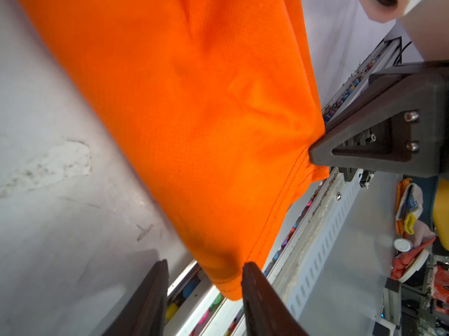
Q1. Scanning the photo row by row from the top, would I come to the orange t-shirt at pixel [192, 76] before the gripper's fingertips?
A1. yes

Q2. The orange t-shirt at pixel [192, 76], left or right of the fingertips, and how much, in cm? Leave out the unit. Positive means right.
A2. -0.7

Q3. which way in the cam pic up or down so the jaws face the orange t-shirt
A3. up

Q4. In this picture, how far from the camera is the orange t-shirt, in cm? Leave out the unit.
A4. 8.2

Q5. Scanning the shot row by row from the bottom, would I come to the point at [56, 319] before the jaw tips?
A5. yes

